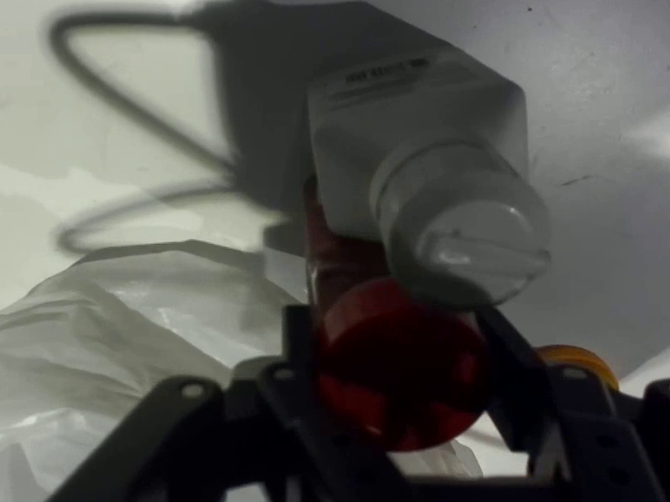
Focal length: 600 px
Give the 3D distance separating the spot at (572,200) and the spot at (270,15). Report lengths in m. 0.136 m
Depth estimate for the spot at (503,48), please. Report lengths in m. 0.215 m
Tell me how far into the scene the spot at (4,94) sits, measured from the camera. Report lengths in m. 0.212 m
